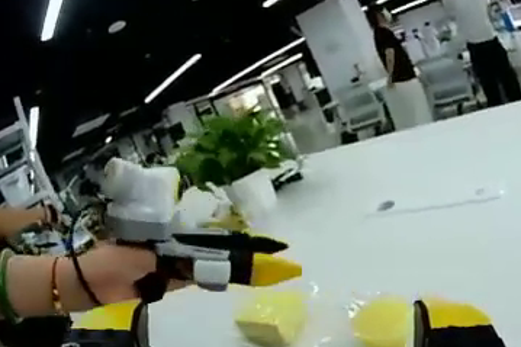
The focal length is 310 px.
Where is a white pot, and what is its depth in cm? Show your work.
Pixel: (251, 193)
Endpoints: (234, 205), (272, 186)
Apparent span = √((272 - 234)² + (205 - 186)²) = 42 px
True span ≈ 12.9 cm
Depth = focal length · true span / apparent span = 310 · 12.9 / 42 = 95.2 cm
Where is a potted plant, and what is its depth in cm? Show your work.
Pixel: (235, 147)
Endpoints: (221, 187), (264, 114)
Apparent span = √((264 - 221)² + (187 - 114)²) = 85 px
True span ≈ 25.6 cm
Depth = focal length · true span / apparent span = 310 · 25.6 / 85 = 93.4 cm
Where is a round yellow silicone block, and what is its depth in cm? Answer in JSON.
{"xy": [383, 321], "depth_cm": 29.1}
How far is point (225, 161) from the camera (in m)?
0.812
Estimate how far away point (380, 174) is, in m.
0.808
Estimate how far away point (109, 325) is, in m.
0.082
